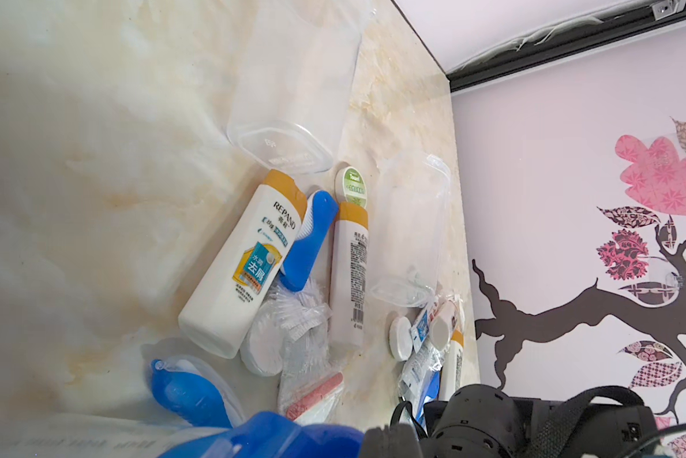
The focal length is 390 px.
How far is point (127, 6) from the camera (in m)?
0.203
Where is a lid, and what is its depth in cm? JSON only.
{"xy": [399, 328], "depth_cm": 43.3}
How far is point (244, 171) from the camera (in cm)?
26.4
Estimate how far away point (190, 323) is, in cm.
20.1
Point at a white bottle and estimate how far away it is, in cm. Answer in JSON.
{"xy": [218, 312], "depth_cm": 20.8}
